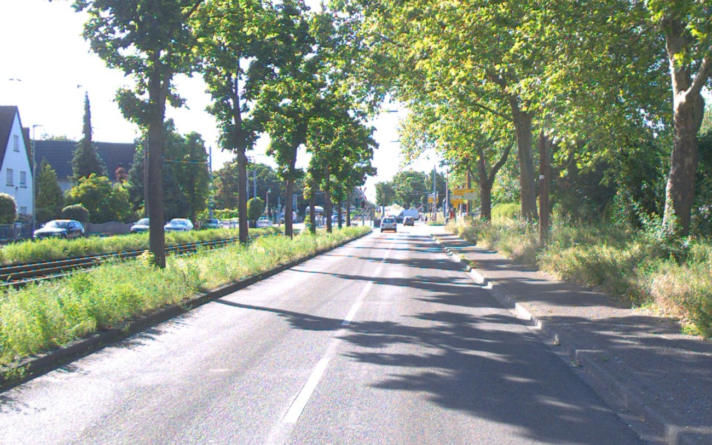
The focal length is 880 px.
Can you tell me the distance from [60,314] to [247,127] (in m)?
18.2

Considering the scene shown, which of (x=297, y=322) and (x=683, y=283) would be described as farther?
(x=297, y=322)

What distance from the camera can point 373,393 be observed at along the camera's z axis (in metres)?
7.73

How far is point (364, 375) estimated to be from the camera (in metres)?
8.48

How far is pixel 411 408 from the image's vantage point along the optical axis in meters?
7.02

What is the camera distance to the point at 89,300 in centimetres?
1168

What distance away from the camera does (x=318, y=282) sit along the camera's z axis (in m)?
20.3

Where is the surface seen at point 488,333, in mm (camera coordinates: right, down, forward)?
(1742, 1381, 11494)

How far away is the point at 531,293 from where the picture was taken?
16.2 metres

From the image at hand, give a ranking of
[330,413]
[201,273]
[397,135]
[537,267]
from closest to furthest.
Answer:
[330,413] < [201,273] < [537,267] < [397,135]

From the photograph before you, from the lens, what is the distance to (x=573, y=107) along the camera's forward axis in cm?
2053

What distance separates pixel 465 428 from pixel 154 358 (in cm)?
457

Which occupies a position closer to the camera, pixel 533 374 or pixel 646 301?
pixel 533 374

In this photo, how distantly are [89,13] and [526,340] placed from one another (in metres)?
9.85

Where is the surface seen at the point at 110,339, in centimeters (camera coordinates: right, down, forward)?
(-296, 135, 1100)

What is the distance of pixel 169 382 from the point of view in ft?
27.3

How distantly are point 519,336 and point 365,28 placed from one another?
8232mm

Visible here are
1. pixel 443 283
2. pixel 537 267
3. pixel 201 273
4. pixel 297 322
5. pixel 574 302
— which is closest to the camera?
pixel 297 322

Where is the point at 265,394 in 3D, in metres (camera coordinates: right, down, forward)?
(-0.77, 1.42, 7.75)

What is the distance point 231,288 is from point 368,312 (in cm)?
504

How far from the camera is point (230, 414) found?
22.7ft

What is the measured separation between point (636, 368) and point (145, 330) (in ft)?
21.9
